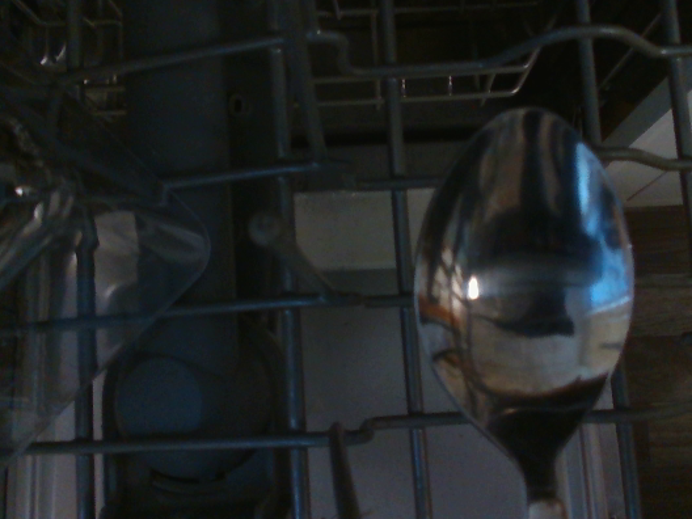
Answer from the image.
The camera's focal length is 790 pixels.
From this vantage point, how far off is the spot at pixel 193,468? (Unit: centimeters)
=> 20.4 cm
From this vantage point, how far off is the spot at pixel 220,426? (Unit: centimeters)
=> 20.1 cm
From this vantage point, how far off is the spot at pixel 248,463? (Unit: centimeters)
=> 20.7 cm
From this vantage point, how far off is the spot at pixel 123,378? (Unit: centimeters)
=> 20.1 cm
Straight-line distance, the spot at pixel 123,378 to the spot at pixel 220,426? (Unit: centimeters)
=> 2.7 cm
